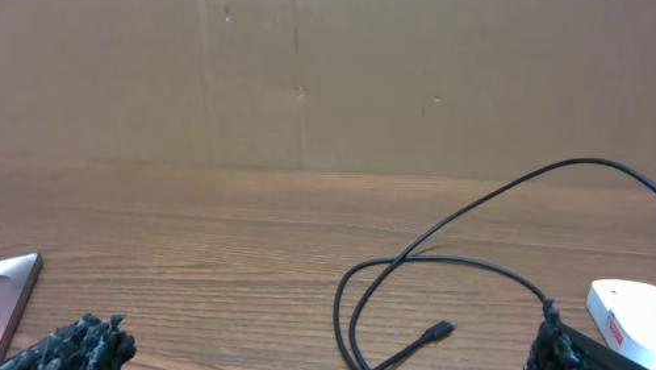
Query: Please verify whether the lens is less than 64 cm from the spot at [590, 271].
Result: yes
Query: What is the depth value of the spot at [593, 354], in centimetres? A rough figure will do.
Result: approximately 7 cm
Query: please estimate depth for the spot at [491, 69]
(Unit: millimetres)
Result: approximately 551 mm
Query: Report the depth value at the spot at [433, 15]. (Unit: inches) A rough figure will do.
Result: approximately 21 in
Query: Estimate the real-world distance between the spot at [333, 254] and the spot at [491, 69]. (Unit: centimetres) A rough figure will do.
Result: approximately 32 cm
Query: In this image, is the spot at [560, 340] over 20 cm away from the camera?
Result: no
